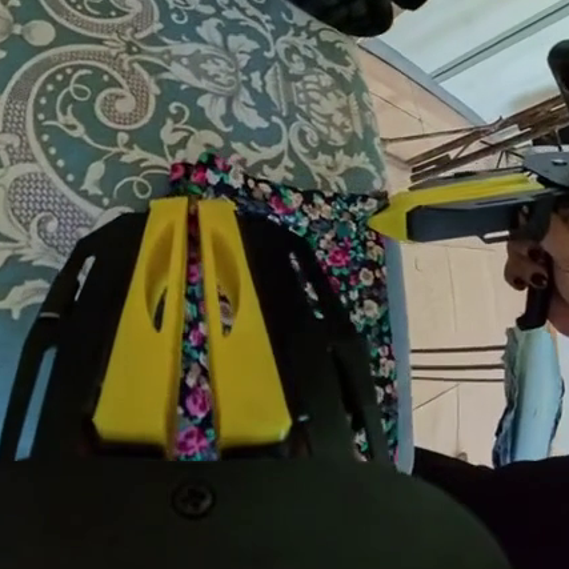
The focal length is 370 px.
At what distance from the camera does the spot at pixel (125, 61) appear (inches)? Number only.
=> 9.2
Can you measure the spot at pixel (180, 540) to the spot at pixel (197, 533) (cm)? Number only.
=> 0.3
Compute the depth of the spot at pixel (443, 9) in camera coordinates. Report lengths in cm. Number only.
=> 162.0
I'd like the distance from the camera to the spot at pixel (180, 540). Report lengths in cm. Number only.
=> 4.7
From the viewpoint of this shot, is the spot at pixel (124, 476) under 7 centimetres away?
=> Yes
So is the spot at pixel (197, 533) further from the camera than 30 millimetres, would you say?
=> Yes
